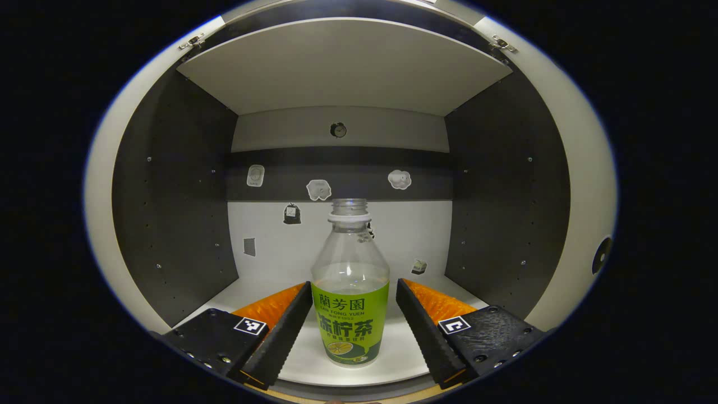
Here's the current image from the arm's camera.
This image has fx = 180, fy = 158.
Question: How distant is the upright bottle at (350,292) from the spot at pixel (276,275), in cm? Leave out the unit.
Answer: 31.2

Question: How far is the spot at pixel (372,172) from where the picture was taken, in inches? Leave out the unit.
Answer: 13.1

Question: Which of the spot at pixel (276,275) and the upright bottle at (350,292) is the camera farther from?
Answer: spot at pixel (276,275)

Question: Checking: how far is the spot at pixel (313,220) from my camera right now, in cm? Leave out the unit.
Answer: 33.0

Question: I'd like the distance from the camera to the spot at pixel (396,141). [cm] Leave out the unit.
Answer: 33.7

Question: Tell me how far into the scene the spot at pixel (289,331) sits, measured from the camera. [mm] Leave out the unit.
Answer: 81

